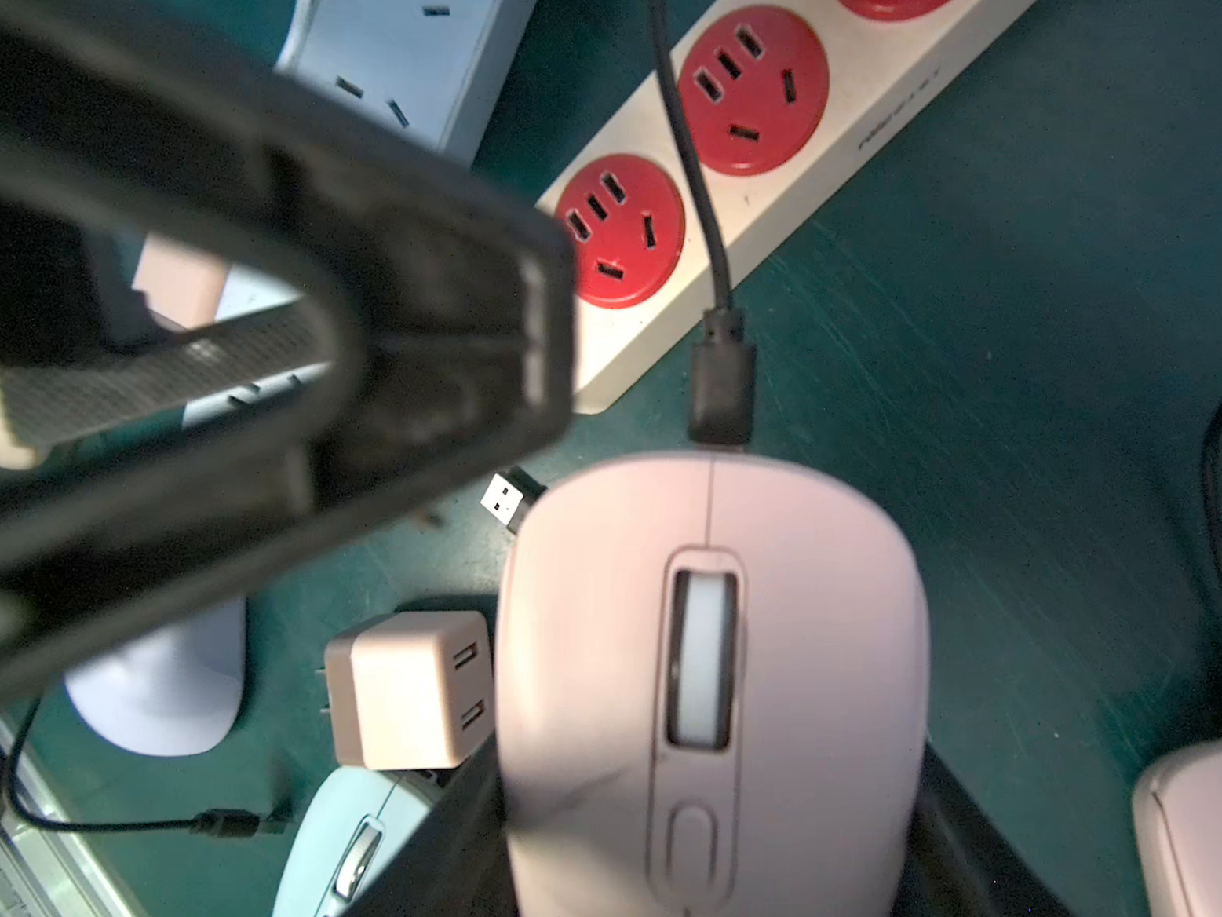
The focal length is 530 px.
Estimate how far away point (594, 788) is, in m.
0.066
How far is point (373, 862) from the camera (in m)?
0.171
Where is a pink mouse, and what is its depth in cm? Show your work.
Position in the image: (711, 647)
Edges: (497, 694), (926, 694)
Size in the image = 926 − 497 = 429 px
Physical size ≈ 5.6 cm
Depth = focal length × physical size / size in the image = 530 × 5.6 / 429 = 6.9 cm
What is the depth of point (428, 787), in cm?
18.0
